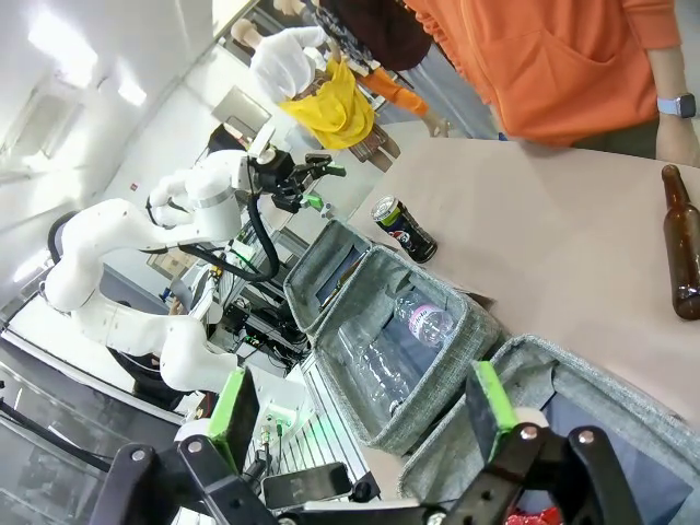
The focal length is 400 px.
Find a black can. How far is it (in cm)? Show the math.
Pixel: (392, 218)
Endpoints: (377, 201), (432, 255)
Apparent size = √((432 − 377)² + (255 − 201)²) = 77 px
True size ≈ 14.2 cm
Depth = focal length × true size ÷ apparent size = 400 × 14.2 ÷ 77 = 73.8 cm
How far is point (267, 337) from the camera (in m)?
2.633
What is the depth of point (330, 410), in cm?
93.6
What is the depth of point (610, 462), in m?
0.076
